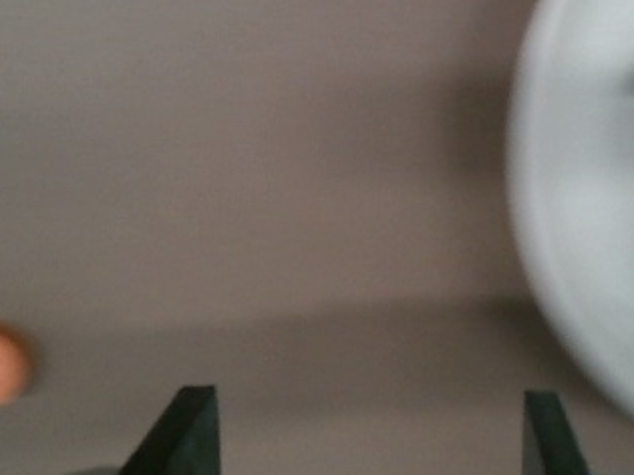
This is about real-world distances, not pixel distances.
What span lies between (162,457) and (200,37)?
12.7 centimetres

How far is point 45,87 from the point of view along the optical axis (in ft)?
0.766

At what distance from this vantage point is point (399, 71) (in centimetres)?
21.9

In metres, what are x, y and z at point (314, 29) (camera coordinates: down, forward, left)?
(-0.059, 0.218, 0.001)

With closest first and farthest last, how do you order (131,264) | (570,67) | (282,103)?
(570,67) < (282,103) < (131,264)

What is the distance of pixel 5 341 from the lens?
0.833ft

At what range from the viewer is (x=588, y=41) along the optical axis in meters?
0.197

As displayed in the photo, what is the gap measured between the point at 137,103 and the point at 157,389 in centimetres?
9.1

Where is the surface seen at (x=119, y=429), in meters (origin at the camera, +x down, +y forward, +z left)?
(0.060, 0.267, 0.061)

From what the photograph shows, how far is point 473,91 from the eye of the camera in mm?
218

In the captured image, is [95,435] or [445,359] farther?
[95,435]

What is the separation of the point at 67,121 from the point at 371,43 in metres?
0.092

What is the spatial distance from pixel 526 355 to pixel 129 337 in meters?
0.123

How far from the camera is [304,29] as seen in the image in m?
0.218

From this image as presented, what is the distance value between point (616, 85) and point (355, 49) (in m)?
0.074

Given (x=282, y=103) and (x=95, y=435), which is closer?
(x=282, y=103)

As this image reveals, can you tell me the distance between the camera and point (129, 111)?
0.763ft

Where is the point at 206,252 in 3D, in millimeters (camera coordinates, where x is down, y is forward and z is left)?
(4, 244, 33)

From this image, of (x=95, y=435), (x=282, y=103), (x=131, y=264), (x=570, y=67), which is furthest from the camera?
(x=95, y=435)

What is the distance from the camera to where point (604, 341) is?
0.215m

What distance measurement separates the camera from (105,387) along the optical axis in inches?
10.32
